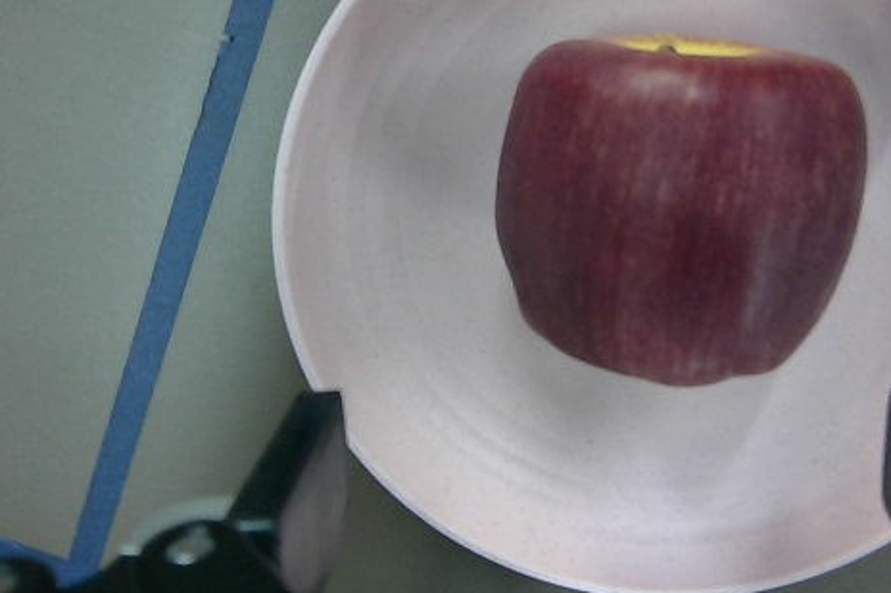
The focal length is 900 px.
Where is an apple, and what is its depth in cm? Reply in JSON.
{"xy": [682, 175], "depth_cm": 15.7}
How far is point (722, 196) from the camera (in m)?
0.157
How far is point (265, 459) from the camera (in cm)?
12.2
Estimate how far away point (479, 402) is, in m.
0.251
